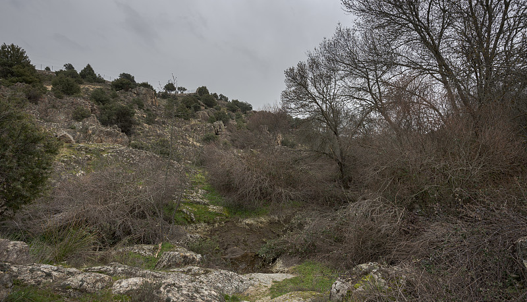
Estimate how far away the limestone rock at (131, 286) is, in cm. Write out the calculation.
Edges: (111, 287), (145, 282)
Physical size ≈ 36.1 cm
Size in the image = √((145 − 111)² + (287 − 282)²) = 34 px
Focal length ≈ 240 px
Distance from the camera = focal length × physical size / size in the image = 240 × 36.1 / 34 = 254.8 cm
